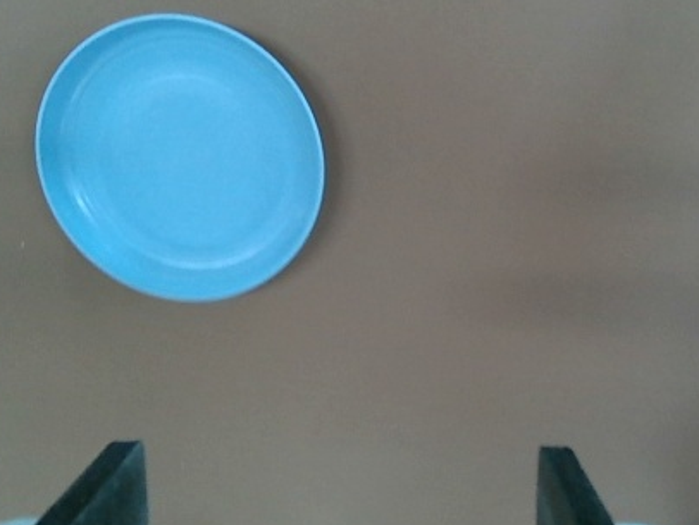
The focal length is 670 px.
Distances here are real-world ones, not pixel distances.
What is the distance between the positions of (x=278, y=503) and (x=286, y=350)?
146 mm

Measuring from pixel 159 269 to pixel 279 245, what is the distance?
9.4cm

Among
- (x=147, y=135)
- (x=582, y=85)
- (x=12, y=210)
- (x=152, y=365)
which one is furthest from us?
(x=152, y=365)

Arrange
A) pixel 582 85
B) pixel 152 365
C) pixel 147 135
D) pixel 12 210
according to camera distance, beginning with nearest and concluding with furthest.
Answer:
1. pixel 582 85
2. pixel 147 135
3. pixel 12 210
4. pixel 152 365

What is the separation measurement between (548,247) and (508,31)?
15.7 centimetres

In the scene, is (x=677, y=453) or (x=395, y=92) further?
(x=677, y=453)

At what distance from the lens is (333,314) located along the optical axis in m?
0.52

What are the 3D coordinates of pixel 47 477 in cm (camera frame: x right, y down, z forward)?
(-25.7, 18.3, 59.6)

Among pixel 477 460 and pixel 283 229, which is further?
pixel 477 460

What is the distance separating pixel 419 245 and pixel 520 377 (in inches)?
5.35

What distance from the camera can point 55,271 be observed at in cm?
52.5

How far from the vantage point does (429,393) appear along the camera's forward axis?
533 millimetres

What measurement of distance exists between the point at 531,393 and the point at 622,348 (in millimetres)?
79

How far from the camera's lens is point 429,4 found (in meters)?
0.43

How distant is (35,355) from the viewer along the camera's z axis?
1.817 feet

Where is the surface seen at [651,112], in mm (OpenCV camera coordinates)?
(209, -103, 441)

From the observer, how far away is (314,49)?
44.8 cm

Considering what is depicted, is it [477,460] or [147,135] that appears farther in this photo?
[477,460]

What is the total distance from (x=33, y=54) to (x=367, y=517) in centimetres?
44.7

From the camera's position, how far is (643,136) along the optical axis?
0.45 metres

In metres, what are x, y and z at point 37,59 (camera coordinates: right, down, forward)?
(-0.218, -0.143, 0.469)

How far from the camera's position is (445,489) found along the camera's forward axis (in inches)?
22.23

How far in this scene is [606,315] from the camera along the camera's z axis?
497 mm
